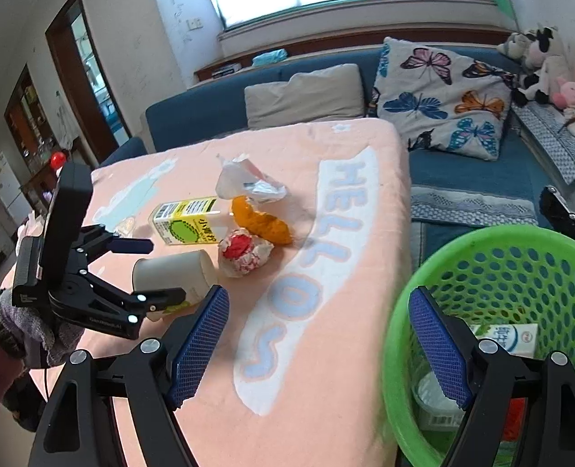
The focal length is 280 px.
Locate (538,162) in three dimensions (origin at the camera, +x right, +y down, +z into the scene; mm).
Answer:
(920, -251, 681)

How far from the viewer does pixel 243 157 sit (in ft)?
1.810

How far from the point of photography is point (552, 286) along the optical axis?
0.206 metres

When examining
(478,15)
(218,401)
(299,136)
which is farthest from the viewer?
(478,15)

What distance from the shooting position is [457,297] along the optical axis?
27.5cm

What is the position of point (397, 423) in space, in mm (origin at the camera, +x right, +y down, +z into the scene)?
(72, 137, 151)

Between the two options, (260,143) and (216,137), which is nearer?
(260,143)

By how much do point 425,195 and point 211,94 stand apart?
1236mm

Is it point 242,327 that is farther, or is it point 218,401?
point 242,327

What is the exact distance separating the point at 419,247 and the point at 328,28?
1.658 metres

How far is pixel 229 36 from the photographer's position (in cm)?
172.8

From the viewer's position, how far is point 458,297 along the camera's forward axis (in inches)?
10.93

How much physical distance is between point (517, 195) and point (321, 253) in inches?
29.21

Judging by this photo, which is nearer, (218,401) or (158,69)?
(218,401)

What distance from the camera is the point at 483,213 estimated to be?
24.51 inches

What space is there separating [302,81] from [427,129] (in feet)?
1.915

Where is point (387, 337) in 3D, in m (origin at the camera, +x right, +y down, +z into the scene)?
(0.078, 0.086, 0.202)

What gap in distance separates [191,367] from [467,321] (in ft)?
1.239

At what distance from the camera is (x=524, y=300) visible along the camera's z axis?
0.249 m

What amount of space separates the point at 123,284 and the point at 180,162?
37.9cm

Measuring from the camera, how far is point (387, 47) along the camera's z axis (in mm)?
911

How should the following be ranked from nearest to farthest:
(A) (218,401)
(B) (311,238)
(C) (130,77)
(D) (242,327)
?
1. (A) (218,401)
2. (D) (242,327)
3. (B) (311,238)
4. (C) (130,77)

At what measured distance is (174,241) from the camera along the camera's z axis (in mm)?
385
